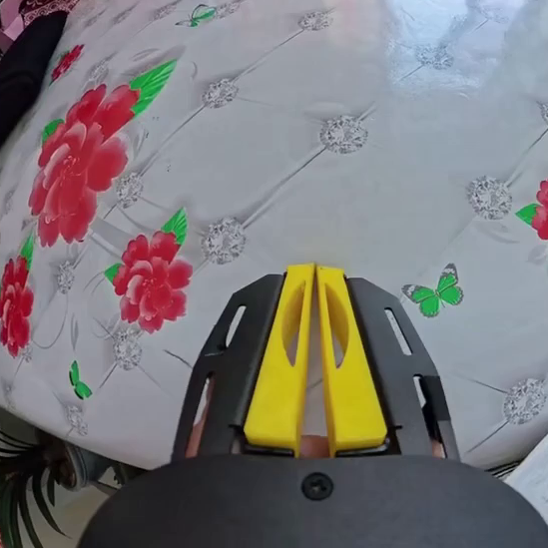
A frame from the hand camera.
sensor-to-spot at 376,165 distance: 7.2 in
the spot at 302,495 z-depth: 1.8 in
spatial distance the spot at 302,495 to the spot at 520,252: 8.0 in
